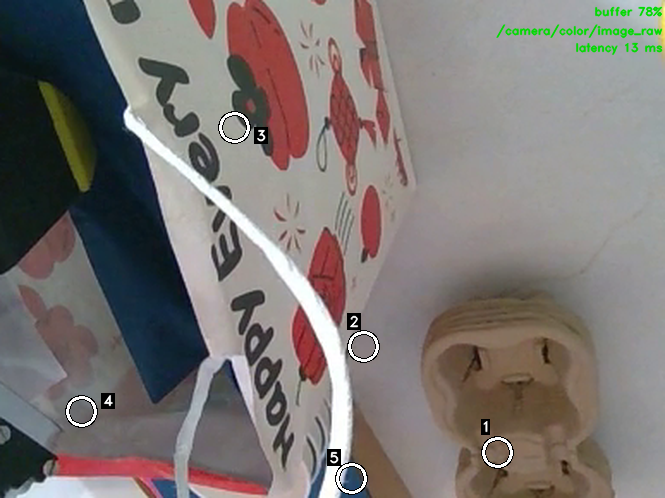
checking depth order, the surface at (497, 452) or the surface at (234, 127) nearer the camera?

the surface at (234, 127)

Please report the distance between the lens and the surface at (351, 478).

507 millimetres

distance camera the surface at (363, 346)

517 millimetres

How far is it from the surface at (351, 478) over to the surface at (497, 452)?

121 millimetres

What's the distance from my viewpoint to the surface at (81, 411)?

289 millimetres

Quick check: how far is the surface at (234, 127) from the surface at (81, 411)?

158 millimetres

